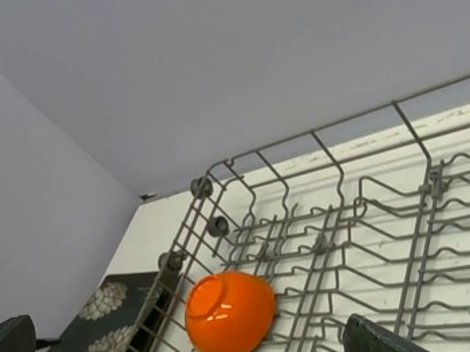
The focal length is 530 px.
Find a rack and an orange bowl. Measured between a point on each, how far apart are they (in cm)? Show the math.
Rack: pixel (362, 213), depth ≈ 59.5 cm
Orange bowl: pixel (230, 303), depth ≈ 57.3 cm
Difference across the image ≈ 18.0 cm
Depth difference = 59.5 - 57.3 = 2.2 cm
Total distance = sqrt(difference across the image^2 + depth difference^2) = sqrt(18.0^2 + 2.2^2) = 18.1 cm
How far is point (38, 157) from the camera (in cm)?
96.0
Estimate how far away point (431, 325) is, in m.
0.448
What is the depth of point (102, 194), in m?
1.041
